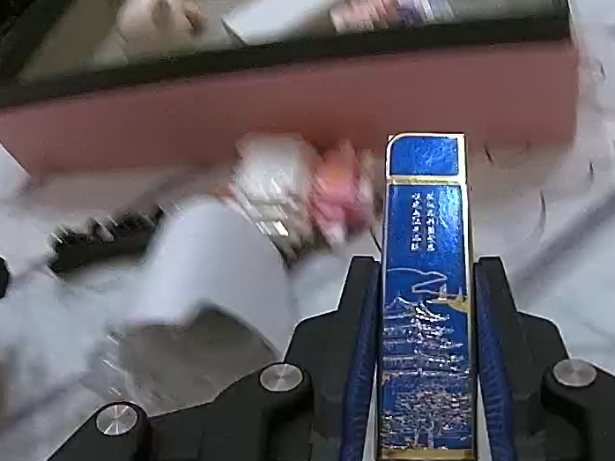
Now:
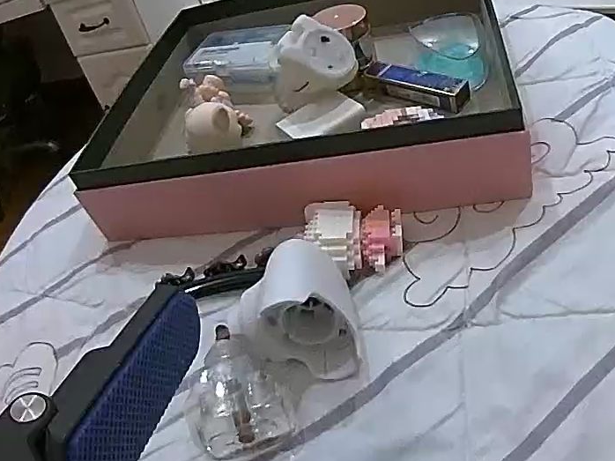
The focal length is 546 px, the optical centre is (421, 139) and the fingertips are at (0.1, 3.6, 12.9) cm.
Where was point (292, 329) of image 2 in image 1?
[191, 340]
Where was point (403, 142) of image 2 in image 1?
[388, 53]
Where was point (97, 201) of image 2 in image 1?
[6, 124]
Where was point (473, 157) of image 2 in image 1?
[487, 78]
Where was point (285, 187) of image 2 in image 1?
[227, 110]
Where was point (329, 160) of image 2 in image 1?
[284, 77]
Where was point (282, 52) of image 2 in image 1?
out of view
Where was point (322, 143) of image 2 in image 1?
[281, 52]
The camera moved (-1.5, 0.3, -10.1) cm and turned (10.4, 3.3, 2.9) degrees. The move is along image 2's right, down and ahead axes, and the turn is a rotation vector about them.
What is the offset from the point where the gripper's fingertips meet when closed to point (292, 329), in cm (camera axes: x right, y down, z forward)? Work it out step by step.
Match in image 1: (191, 340)
Lens distortion: large, but it mostly cancels out here
Without the rotation = (191, 340) rotated by (-10.4, -3.3, -2.9) degrees = (144, 484)
Disparity in y = 484 - 329 = 155 px
Pixels from centre = 484 - 139 = 345 px
Depth = (focal length · move down - pixels from centre · move ahead) / disparity = (546 · 0.3 - 345 · (-10.1)) / 155 = (163.8 - (-3484.5)) / 155 = 3648.3 / 155 = 23.5 cm
Right of the camera ≈ -6.0 cm
Down from the camera ≈ 8.8 cm
Offset = (right, down, depth) - fingertips = (-6.0, 8.8, 23.5) - (0.1, 3.6, 12.9) = (-6.1, 5.2, 10.6) cm
Between the fingers? no
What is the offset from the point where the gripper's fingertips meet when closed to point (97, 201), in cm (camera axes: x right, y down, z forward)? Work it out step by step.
Match in image 1: (6, 124)
Lens distortion: too large to triangulate
Depth by eye ≈ 29.9 cm
Right of the camera ≈ -20.5 cm
Down from the camera ≈ 3.9 cm
Offset = (right, down, depth) - fingertips = (-20.5, 3.9, 29.9) - (0.1, 3.6, 12.9) = (-20.6, 0.3, 17.0) cm
Between the fingers? no
